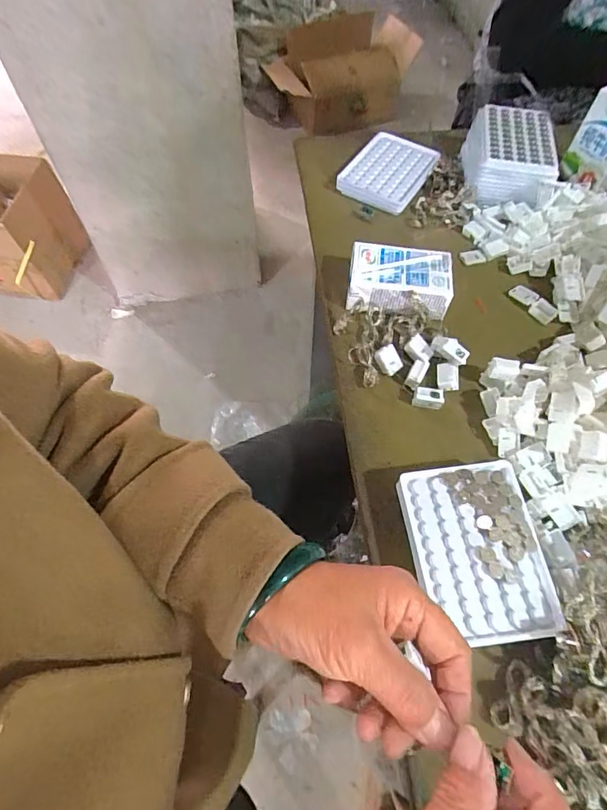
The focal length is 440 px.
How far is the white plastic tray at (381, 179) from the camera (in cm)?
58.0
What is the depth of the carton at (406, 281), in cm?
47.4
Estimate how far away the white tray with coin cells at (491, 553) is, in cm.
33.8
